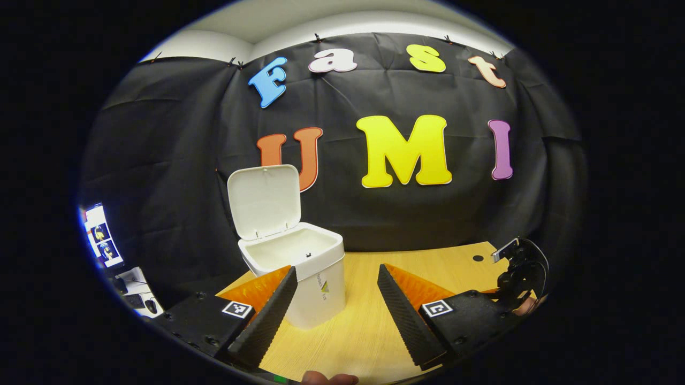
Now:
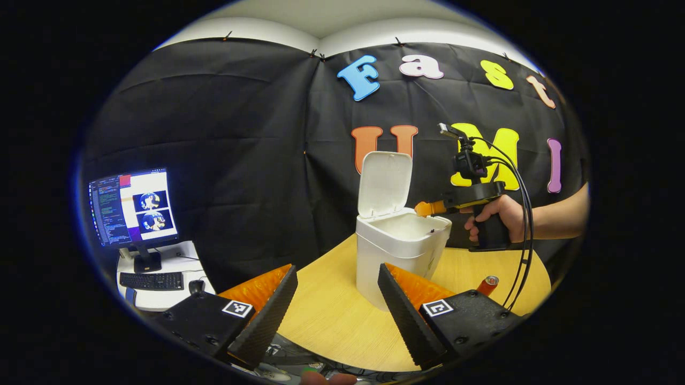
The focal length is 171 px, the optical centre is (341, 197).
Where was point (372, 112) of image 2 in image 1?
[278, 117]
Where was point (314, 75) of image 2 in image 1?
[228, 86]
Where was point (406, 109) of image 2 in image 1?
[311, 109]
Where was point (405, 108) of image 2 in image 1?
[310, 108]
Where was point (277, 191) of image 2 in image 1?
[195, 212]
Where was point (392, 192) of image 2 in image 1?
[277, 208]
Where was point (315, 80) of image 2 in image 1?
[228, 91]
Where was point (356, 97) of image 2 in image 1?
[263, 104]
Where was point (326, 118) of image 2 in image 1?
[234, 130]
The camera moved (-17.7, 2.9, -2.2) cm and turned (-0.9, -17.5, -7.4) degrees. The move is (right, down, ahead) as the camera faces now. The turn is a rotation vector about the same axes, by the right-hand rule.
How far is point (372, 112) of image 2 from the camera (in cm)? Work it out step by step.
Match in image 1: (278, 117)
Lens distortion: too large to triangulate
Estimated depth ≈ 72.0 cm
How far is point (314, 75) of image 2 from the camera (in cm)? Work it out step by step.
Match in image 1: (228, 86)
Lens distortion: too large to triangulate
Estimated depth ≈ 78.2 cm
